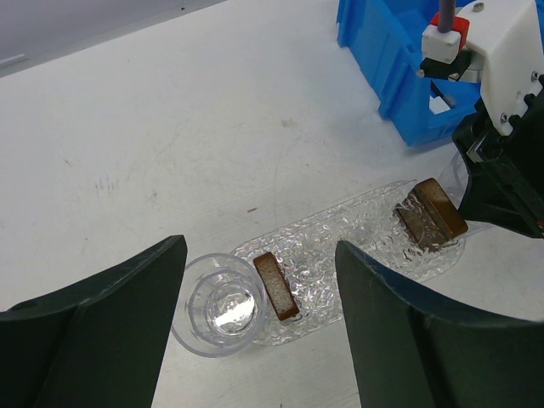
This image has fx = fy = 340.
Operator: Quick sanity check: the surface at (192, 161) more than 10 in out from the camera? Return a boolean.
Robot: True
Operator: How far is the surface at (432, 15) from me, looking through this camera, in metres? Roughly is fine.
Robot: 0.48 m, roughly.
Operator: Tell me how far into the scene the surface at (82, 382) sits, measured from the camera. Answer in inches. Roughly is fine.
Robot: About 3 in.
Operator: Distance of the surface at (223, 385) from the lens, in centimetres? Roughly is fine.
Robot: That's 33 cm.
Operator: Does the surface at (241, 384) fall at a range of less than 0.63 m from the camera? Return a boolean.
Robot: True
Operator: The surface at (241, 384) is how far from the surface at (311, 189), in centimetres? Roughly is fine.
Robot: approx 23 cm
